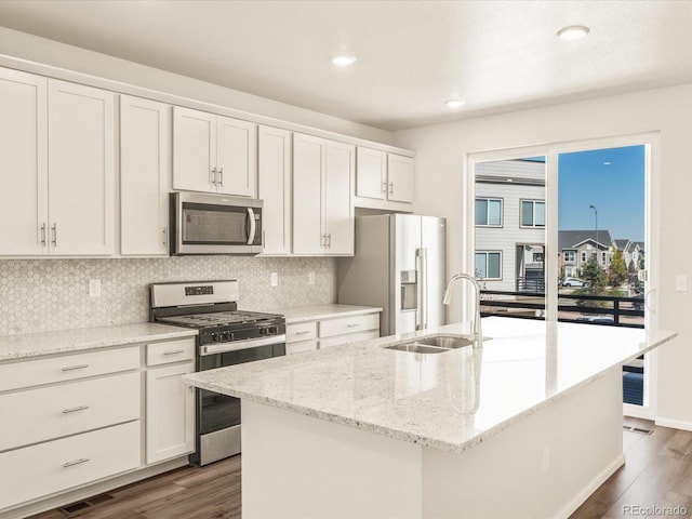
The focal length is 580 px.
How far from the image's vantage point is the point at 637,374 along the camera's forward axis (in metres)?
4.71

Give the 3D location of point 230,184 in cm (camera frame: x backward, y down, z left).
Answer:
(-405, -52, 80)

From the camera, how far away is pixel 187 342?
3531mm

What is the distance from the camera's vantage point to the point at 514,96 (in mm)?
4676

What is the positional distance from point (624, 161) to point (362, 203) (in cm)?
217

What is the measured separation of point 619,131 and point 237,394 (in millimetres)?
3938

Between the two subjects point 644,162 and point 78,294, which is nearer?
point 78,294

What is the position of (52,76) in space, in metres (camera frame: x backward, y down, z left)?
(-3.13, -0.98, 1.57)

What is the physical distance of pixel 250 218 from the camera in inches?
161

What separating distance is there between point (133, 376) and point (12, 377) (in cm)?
64

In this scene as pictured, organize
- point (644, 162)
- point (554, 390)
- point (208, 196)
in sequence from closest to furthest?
point (554, 390) < point (208, 196) < point (644, 162)

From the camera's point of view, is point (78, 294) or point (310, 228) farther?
point (310, 228)

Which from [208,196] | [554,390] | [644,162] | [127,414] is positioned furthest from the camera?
[644,162]

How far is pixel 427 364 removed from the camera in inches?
98.2

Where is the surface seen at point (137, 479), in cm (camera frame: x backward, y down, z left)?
(-340, 128, 121)

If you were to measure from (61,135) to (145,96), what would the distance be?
0.59 m

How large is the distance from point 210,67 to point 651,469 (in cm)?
381

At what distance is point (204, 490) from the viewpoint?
3260 mm

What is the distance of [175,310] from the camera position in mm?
4000

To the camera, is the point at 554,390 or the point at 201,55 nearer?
the point at 554,390

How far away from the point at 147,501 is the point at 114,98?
2.26 metres

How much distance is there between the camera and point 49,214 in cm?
313

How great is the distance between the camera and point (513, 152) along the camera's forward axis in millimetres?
5328
